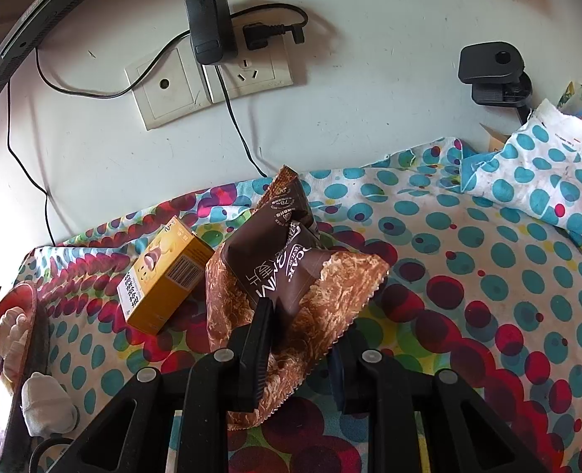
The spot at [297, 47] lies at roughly twenty-one centimetres from the camera.
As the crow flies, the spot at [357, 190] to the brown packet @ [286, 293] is eighteen centimetres.
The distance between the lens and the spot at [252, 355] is eight centimetres.
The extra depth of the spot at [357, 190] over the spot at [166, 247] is eight centimetres.
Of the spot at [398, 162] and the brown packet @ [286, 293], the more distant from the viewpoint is the spot at [398, 162].
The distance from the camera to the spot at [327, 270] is ten centimetres.
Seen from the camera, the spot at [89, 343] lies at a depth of seventeen centimetres.
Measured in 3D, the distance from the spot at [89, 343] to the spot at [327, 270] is twenty-four centimetres.
